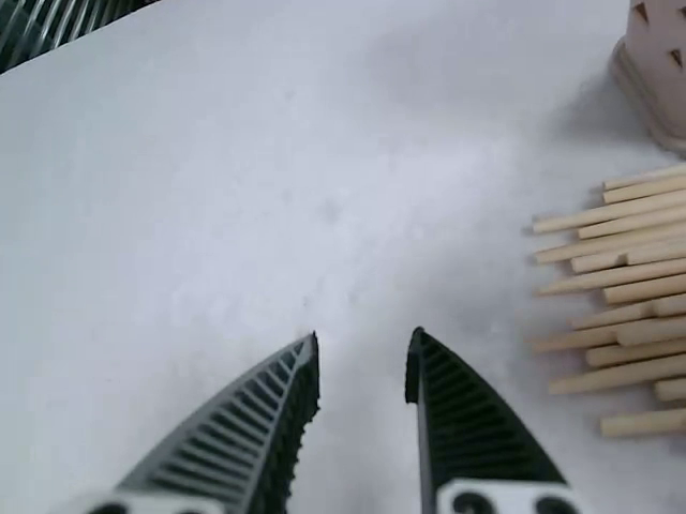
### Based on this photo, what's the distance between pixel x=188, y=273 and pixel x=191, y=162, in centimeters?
Somewhere around 7.5 cm.

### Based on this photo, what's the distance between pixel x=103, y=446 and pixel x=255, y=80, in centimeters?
Somewhere around 21.0 cm.

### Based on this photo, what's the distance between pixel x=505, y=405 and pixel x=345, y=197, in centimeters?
Somewhere around 13.8 cm.

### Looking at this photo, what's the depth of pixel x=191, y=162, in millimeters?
I'd say 274 mm.

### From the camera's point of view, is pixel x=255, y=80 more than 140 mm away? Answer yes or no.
Yes

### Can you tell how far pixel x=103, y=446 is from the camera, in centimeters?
It's 20.2 cm away.

